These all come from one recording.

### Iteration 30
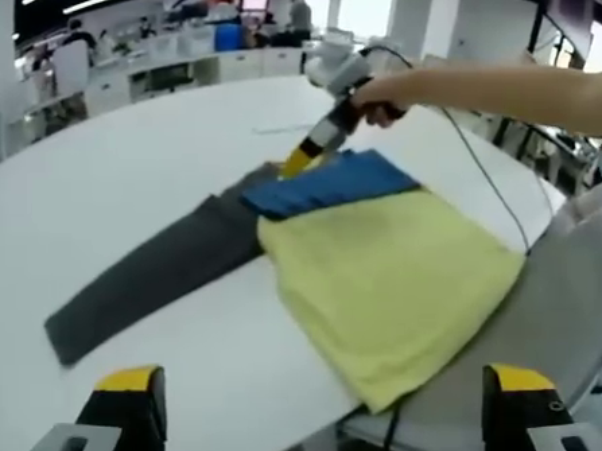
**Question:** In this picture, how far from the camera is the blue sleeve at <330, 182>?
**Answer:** 49.6 centimeters

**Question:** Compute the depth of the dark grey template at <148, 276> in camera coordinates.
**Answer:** 32.2 centimeters

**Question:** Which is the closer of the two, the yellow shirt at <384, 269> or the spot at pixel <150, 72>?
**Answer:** the yellow shirt at <384, 269>

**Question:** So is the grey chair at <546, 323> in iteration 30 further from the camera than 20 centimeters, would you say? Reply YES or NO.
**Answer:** YES


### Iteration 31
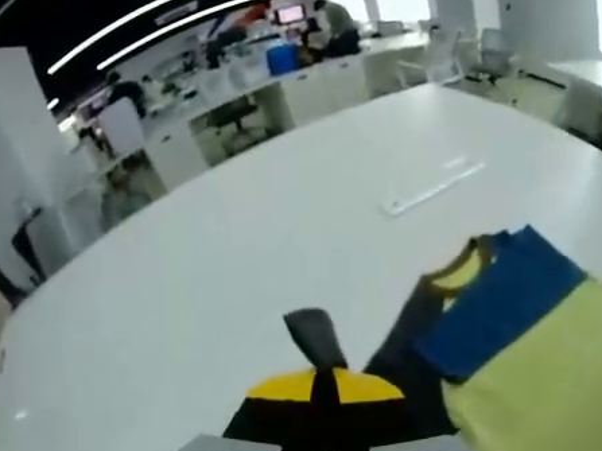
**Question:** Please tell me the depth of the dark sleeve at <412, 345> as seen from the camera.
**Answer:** 32.4 centimeters

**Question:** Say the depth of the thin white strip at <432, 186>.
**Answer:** 55.8 centimeters

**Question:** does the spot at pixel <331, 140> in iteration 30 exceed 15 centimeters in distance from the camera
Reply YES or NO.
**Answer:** YES

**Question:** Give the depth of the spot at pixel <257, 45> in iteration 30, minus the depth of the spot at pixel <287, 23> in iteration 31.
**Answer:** -187.7 centimeters


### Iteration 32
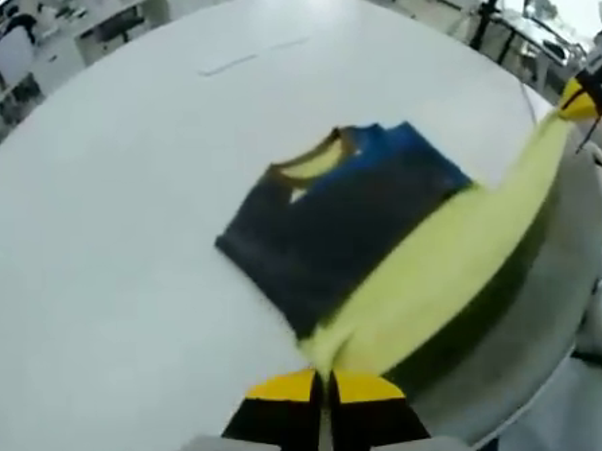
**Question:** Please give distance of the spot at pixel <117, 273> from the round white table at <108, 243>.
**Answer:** 5.8 centimeters


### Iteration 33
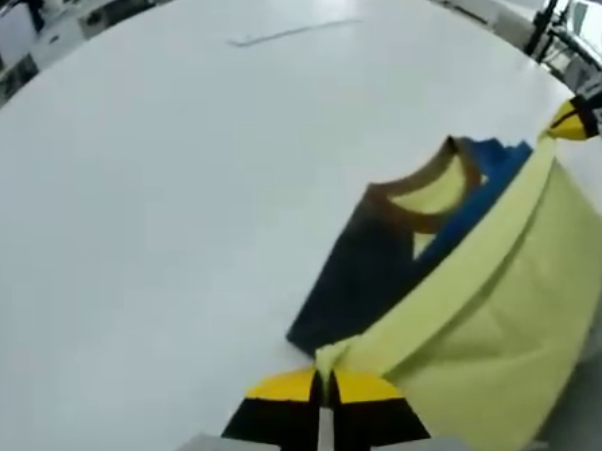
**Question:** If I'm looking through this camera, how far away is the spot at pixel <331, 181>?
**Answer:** 23.6 centimeters

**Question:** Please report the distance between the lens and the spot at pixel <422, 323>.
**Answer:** 13.2 centimeters

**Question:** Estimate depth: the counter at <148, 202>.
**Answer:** 22.7 centimeters

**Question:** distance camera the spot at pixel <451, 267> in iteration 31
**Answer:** 39.6 centimeters


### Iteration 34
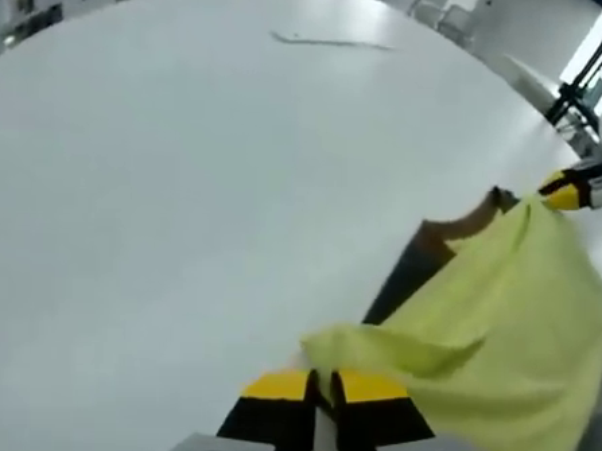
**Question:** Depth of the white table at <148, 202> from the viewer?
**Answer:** 16.4 centimeters

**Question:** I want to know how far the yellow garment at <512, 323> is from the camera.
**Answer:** 14.9 centimeters

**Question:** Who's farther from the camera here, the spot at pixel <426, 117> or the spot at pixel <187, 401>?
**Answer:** the spot at pixel <426, 117>

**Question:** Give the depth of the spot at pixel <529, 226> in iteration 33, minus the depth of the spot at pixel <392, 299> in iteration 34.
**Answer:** 3.9 centimeters

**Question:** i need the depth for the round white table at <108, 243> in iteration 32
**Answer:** 34.5 centimeters

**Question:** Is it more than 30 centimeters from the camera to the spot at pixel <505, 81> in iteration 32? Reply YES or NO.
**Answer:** YES

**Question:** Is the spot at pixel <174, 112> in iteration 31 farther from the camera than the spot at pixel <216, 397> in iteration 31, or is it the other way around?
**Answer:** the spot at pixel <174, 112> in iteration 31

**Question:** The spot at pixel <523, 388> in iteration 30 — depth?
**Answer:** 6.6 centimeters

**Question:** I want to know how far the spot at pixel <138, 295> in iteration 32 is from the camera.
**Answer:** 30.6 centimeters

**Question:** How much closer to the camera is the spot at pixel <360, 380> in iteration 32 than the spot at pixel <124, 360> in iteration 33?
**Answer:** 6.6 centimeters

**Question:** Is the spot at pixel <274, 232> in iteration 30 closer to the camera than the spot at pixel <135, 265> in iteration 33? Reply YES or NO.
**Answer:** NO

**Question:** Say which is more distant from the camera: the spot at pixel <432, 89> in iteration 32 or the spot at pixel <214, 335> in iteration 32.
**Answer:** the spot at pixel <432, 89> in iteration 32

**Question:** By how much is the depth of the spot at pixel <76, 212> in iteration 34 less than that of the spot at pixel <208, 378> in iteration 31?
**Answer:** 22.4 centimeters

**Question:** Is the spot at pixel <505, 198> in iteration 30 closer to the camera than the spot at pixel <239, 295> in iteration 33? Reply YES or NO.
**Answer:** NO

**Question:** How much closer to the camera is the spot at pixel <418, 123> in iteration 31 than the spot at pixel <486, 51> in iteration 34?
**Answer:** 252.0 centimeters

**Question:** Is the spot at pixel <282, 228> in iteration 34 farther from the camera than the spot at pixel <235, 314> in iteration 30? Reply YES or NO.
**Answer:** NO

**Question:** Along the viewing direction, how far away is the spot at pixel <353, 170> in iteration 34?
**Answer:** 21.3 centimeters

